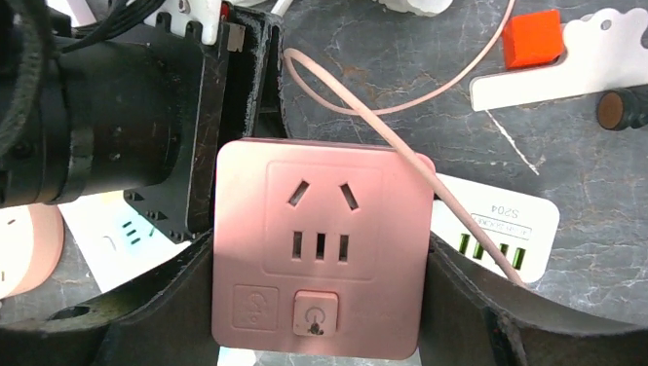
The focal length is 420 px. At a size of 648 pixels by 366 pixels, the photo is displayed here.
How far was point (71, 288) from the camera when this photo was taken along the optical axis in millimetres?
324

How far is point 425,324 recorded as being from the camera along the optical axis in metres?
0.12

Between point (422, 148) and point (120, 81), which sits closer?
point (120, 81)

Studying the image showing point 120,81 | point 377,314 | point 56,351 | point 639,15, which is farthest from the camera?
point 639,15

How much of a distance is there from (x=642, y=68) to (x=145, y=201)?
28.0cm

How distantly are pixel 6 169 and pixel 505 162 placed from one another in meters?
0.25

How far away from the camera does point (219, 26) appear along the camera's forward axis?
0.473 ft

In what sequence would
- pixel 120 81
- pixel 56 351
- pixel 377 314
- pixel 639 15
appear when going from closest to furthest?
pixel 56 351, pixel 377 314, pixel 120 81, pixel 639 15

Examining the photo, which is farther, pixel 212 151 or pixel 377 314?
pixel 212 151

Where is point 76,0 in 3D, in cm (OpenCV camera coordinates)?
(-17.6, -13.0, 29.9)

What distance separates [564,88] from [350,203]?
20.5cm

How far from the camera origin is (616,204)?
0.836 feet

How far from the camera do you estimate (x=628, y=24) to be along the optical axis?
236mm

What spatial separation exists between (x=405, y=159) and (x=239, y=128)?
0.08 metres

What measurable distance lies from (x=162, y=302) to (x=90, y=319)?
1.5 cm

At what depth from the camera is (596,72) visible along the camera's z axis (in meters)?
0.25

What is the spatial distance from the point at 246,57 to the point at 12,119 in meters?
0.08

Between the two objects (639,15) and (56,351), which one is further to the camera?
(639,15)

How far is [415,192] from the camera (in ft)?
0.37

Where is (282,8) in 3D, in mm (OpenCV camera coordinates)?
(-25, -105, 252)

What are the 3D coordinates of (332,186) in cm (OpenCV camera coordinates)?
(0.2, 0.1, 11.2)

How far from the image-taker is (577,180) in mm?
259

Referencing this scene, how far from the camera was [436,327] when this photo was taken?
0.11m
